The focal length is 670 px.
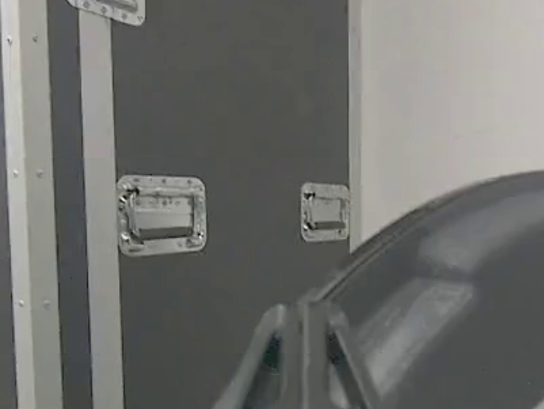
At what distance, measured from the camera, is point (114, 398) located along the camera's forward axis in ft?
2.725

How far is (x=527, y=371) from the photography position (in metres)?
0.237

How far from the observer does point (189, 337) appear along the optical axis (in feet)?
2.934

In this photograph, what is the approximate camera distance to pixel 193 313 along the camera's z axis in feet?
2.935
